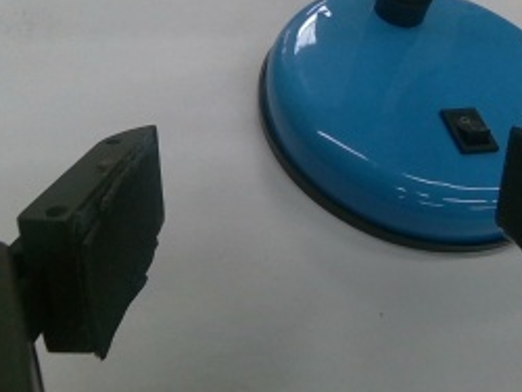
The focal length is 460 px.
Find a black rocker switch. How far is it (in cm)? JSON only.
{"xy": [468, 128], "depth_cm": 16.9}
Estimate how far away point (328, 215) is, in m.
0.170
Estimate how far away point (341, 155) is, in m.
0.163
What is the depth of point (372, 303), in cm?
15.0
